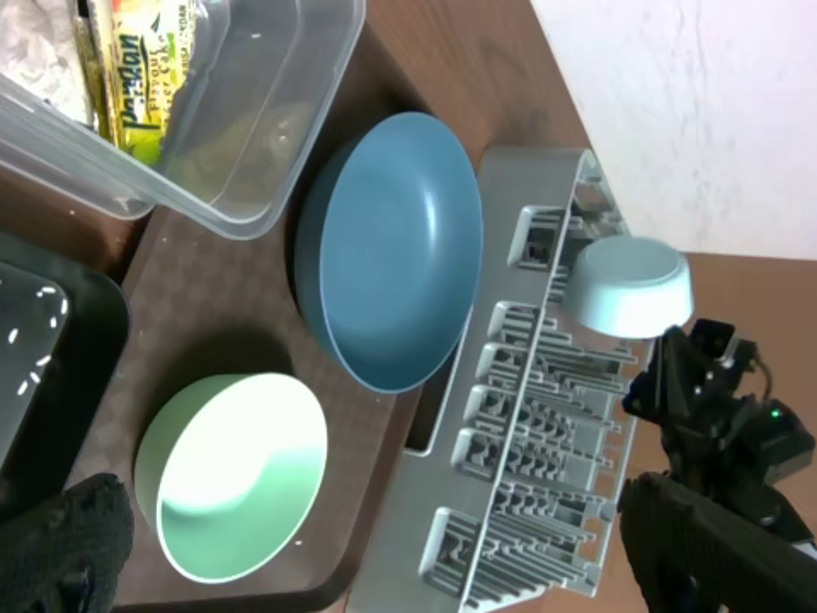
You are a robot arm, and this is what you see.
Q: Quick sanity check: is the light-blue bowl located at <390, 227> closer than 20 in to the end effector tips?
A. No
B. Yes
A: B.
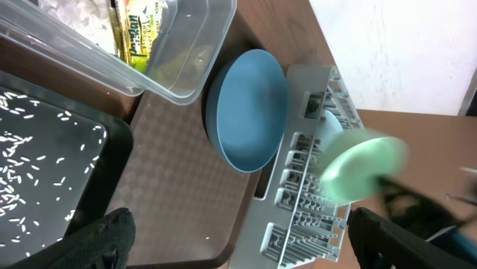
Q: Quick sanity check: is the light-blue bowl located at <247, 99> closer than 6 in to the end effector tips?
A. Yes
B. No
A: B.
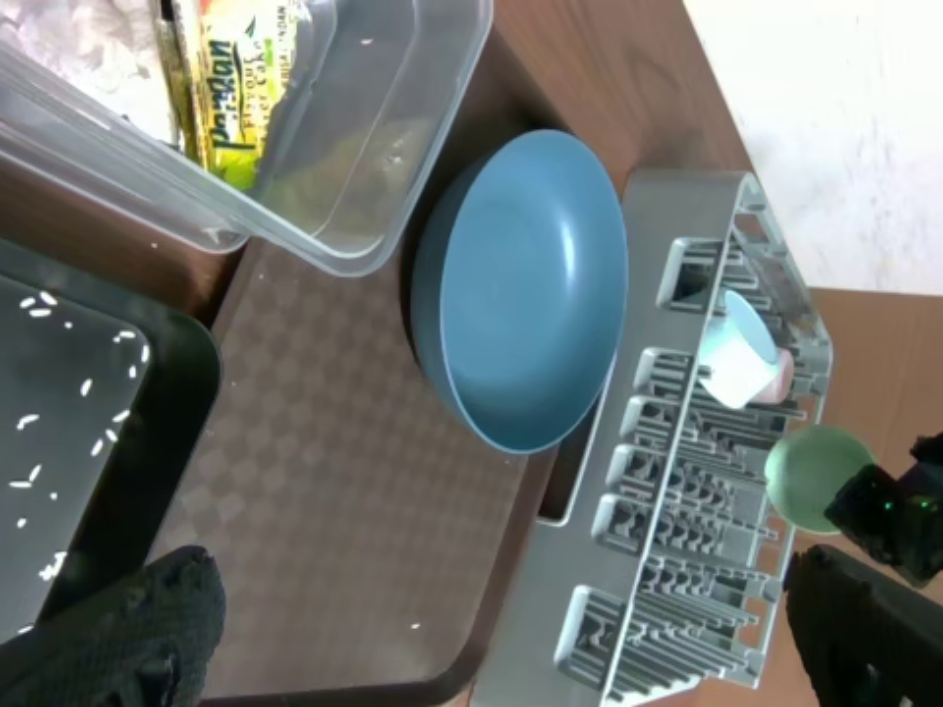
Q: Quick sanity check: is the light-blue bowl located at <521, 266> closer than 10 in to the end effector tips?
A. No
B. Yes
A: A.
